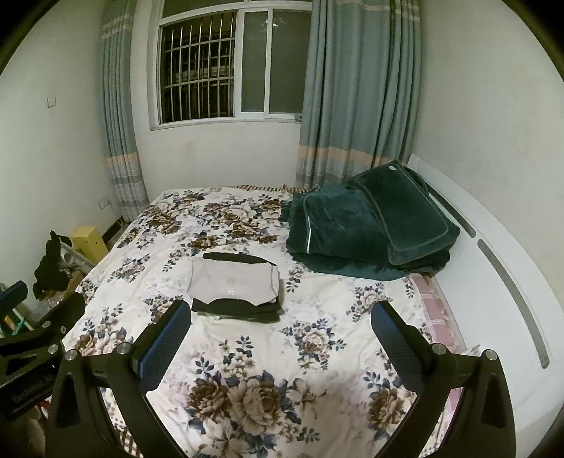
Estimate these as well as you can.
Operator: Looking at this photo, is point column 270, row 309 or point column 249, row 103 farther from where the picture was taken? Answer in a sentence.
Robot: Point column 249, row 103 sits farther back.
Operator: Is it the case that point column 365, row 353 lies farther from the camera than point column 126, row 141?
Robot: no
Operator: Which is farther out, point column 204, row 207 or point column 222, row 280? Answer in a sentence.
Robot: The farther one is point column 204, row 207.
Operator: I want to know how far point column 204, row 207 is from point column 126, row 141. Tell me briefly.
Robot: Estimated: 111.7 centimeters.
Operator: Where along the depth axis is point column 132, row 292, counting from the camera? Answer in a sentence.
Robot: It's 76.8 centimeters away.
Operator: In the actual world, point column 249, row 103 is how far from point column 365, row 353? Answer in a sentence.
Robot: They're about 184.4 centimeters apart.
